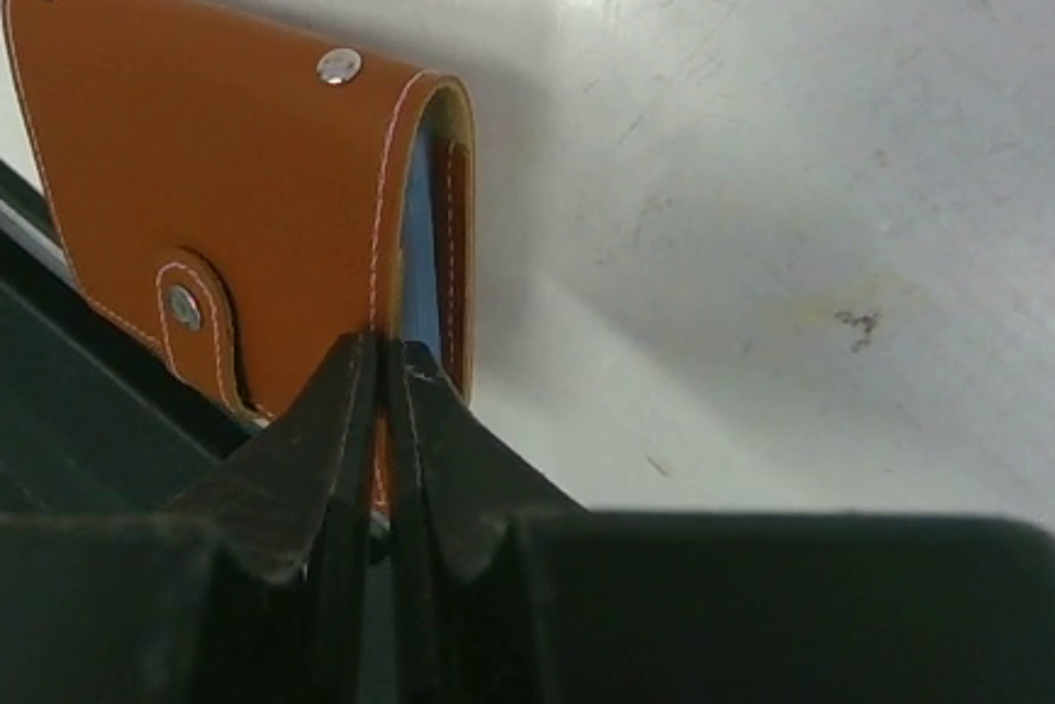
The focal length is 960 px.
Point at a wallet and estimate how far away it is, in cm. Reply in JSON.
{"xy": [261, 183], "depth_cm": 15.2}
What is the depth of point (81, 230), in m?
0.191
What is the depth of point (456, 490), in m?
0.085
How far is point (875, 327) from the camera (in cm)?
16.2
